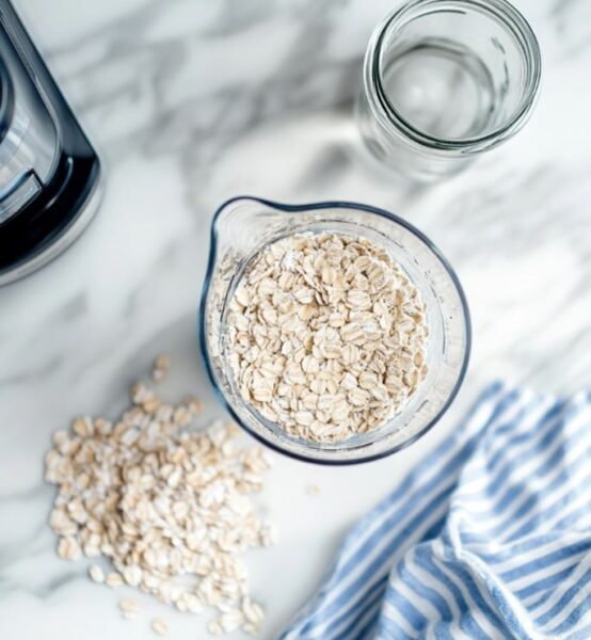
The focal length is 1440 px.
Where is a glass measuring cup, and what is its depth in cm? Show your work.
Position in the image: (403, 248)
Opposite edges: (211, 228), (452, 399)
Apparent span = sqrt((452 - 211)**2 + (399 - 228)**2) = 296 px
Real span ~ 12.5 cm
Depth = focal length * real span / apparent span = 1440 * 12.5 / 296 = 60.8 cm
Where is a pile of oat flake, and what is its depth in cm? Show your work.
Position in the image: (161, 506)
Opposite edges: (84, 418), (259, 625)
Apparent span = sqrt((259 - 84)**2 + (625 - 418)**2) = 271 px
Real span ~ 12.3 cm
Depth = focal length * real span / apparent span = 1440 * 12.3 / 271 = 65.4 cm
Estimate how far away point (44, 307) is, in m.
0.652
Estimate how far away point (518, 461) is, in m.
0.666
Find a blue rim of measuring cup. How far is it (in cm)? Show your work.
Position in the image: (320, 208)
Opposite edges: (213, 217), (437, 421)
Apparent span = sqrt((437 - 213)**2 + (421 - 217)**2) = 303 px
Real span ~ 12.5 cm
Depth = focal length * real span / apparent span = 1440 * 12.5 / 303 = 59.4 cm
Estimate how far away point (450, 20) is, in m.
0.635
